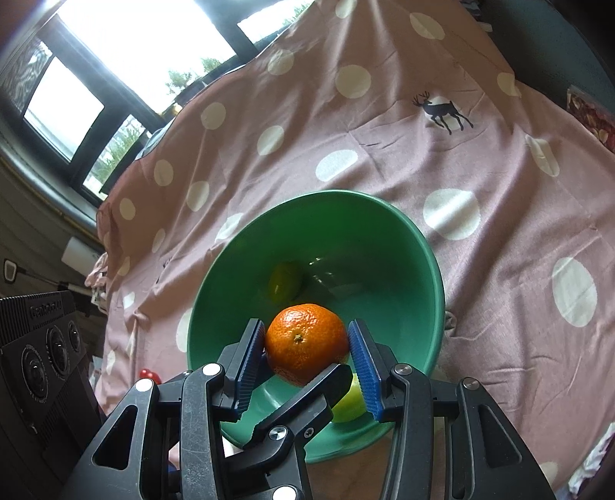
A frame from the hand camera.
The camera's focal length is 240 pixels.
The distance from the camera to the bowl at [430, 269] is 11.8 centimetres.
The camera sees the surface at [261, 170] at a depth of 41.3 centimetres.
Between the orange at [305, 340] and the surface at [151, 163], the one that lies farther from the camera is the surface at [151, 163].
